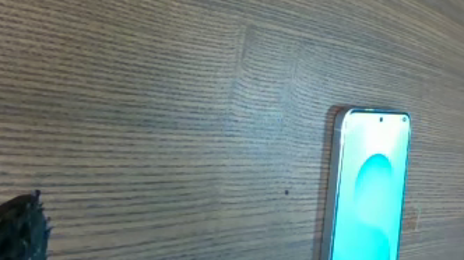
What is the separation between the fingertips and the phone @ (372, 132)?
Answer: 0.181 m
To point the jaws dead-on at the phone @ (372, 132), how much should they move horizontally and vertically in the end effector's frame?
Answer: right by 0.062 m, down by 0.080 m
